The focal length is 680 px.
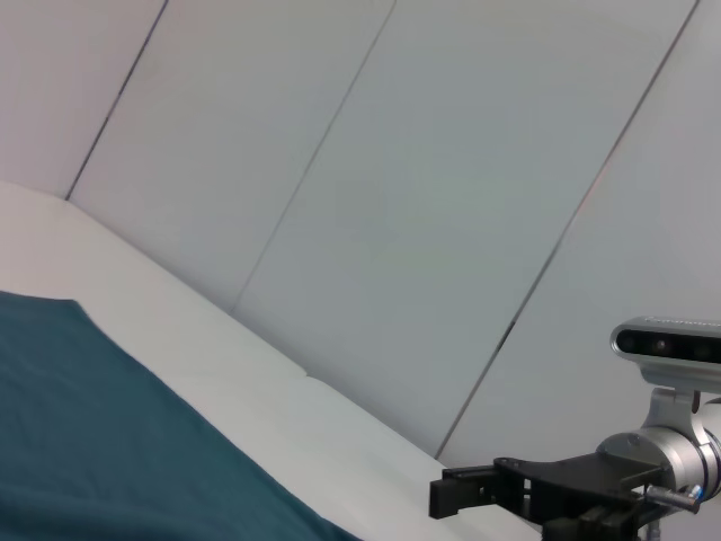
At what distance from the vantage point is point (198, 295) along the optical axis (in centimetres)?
104.7

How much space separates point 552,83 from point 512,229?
19.5 centimetres

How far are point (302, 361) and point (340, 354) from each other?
6.2 cm

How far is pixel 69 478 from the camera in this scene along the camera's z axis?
16.43 inches

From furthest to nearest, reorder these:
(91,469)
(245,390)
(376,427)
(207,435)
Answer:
(376,427) → (245,390) → (207,435) → (91,469)

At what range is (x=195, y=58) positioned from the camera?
1140 millimetres

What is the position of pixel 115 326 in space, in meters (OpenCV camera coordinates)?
(-0.249, 0.053, 0.724)

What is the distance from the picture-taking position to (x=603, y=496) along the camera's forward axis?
375 millimetres

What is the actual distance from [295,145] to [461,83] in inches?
10.43

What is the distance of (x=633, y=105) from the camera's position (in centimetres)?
85.4

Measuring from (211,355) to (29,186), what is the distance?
55.0 cm

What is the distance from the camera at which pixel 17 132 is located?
107.2 cm

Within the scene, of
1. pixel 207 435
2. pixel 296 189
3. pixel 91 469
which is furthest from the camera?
pixel 296 189

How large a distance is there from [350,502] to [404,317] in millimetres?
374

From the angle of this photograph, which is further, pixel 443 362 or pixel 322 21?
pixel 322 21

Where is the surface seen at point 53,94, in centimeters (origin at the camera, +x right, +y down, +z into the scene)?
(-47.1, -28.6, 109.1)

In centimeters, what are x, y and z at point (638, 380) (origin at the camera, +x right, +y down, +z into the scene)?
(33.6, 12.3, 81.6)

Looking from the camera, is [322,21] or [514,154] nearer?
[514,154]

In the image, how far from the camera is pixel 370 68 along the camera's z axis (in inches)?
39.84

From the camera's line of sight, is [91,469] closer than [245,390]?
Yes

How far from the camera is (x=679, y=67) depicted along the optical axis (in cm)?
83.6

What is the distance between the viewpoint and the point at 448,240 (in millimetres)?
933

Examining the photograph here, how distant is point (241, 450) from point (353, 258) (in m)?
0.456
